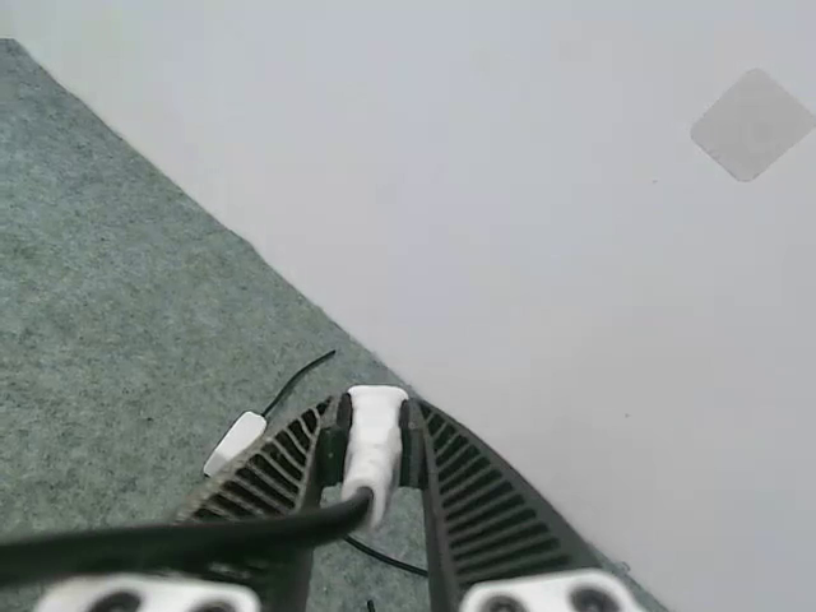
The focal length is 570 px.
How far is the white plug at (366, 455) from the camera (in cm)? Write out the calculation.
Real size ≈ 1.1 cm
Edges: (346, 454), (400, 457)
Size in pixels = √((400 - 346)² + (457 - 454)²) = 54 px
Depth = focal length · real size / size in pixels = 570 · 1.1 / 54 = 11.6 cm
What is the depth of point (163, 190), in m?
0.601
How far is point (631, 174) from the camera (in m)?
0.436
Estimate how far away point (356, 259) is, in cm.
56.0
